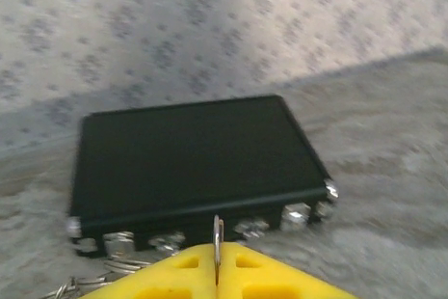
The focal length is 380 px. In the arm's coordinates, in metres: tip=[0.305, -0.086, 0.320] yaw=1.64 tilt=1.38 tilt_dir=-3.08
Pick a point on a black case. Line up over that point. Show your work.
Black case: at (160, 169)
Spot straight below the gripper: below the image
Offset right in the image ≈ -0.061 m
Offset up in the image ≈ 0.274 m
Image right, in the arm's axes = (cos(yaw), sin(yaw)) = (cos(1.64), sin(1.64)) = (-0.069, 0.998)
Image up, in the arm's axes = (-sin(yaw), cos(yaw)) = (-0.998, -0.069)
Move = offset right * image right + offset up * image up = -0.061 * (-0.069, 0.998) + 0.274 * (-0.998, -0.069) = (-0.269, -0.080) m
New position = tip + move = (0.305, -0.086) + (-0.269, -0.080) = (0.036, -0.166) m
Distance to move = sqrt((-0.269)^2 + (-0.080)^2) = 0.281 m
Lined up to begin with (within 0.02 m)? 0.281 >= 0.02, so no
